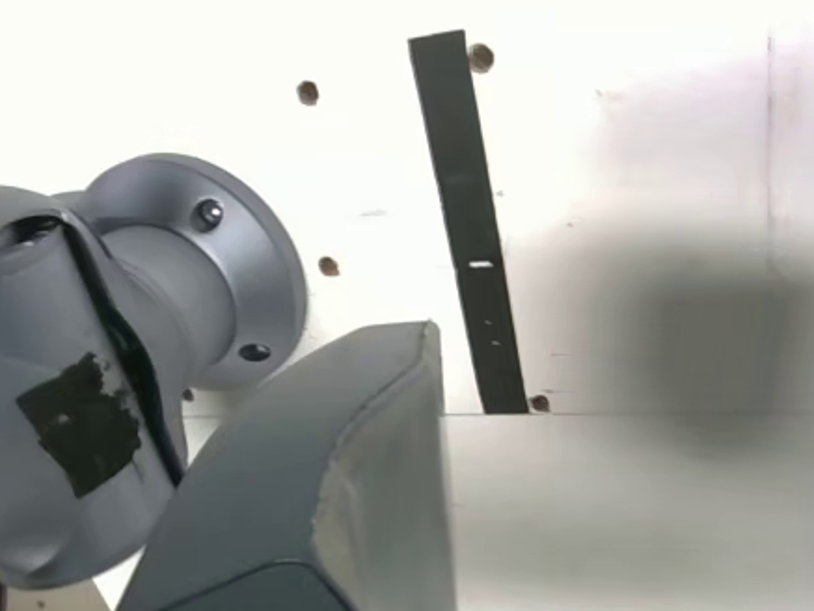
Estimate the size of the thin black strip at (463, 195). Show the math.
Actual span ≈ 14.8 cm
Opposite edges: (436, 36), (502, 412)
Apparent span = √((502 − 436)² + (412 − 36)²) = 382 px
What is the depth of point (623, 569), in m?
0.34
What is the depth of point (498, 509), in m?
0.34
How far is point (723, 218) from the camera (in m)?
0.24
